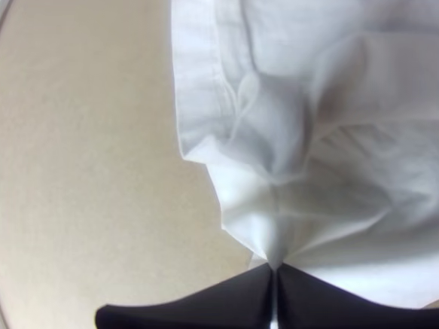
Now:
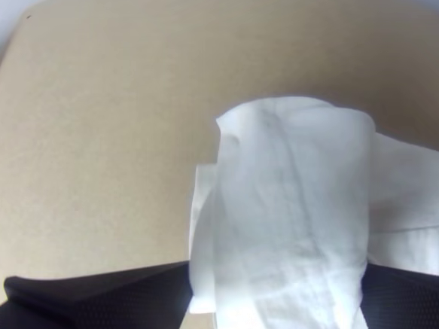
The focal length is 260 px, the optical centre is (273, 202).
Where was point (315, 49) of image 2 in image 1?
out of view
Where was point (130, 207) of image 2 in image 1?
[124, 6]
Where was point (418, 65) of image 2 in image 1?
out of view
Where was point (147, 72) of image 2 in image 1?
out of view
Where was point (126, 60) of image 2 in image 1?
out of view
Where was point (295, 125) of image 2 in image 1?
out of view
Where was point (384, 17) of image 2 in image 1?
out of view
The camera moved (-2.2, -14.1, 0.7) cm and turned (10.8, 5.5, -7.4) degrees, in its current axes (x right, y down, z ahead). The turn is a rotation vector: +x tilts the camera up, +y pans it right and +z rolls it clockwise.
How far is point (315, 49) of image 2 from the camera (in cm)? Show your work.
In image 1: out of view, so can't triangulate
Depth ≈ 18.7 cm
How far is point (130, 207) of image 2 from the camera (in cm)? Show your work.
In image 1: (124, 6)
Lens distortion: too large to triangulate
Depth ≈ 14.1 cm
